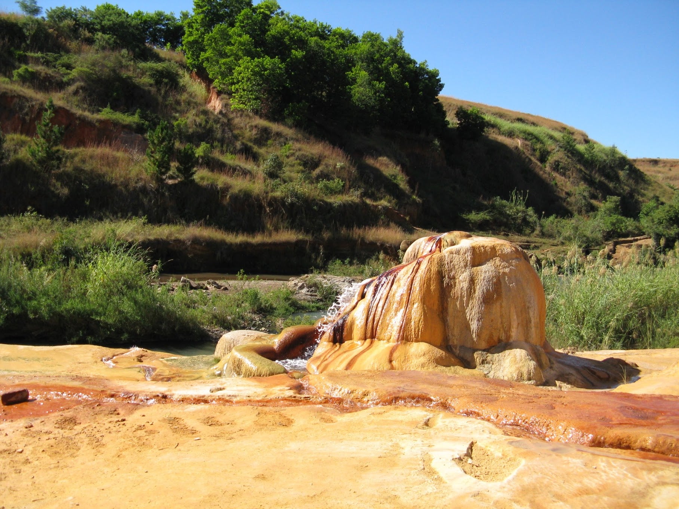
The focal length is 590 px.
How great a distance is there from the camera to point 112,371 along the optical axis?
622cm

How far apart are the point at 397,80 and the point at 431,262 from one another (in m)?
28.7

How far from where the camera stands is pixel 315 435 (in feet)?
13.0

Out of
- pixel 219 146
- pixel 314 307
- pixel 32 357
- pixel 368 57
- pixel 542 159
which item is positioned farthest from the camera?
pixel 542 159

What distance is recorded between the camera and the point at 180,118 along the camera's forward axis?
25.7 meters

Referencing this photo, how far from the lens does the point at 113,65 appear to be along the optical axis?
25982 mm

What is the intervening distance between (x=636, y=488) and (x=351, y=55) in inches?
1276

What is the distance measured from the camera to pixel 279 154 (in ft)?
85.2

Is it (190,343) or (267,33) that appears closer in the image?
(190,343)

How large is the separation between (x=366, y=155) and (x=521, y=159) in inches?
624

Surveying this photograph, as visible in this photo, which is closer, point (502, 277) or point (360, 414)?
point (360, 414)

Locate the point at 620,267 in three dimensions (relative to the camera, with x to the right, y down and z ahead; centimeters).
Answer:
(485, 23, 1024)

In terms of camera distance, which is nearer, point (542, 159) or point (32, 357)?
point (32, 357)

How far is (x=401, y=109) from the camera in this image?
1352 inches

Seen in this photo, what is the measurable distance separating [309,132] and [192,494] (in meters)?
27.2

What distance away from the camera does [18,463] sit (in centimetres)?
361

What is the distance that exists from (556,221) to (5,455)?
32.6 meters

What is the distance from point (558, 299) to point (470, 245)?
4233 millimetres

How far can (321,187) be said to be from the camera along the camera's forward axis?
2453cm

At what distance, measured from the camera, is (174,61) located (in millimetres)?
31388

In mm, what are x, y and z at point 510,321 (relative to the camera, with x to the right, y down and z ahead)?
(1742, 686, 6059)

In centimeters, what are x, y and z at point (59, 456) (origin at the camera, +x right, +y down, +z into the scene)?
(-175, 126, 371)

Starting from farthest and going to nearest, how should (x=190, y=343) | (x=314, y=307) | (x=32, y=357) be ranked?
(x=314, y=307), (x=190, y=343), (x=32, y=357)
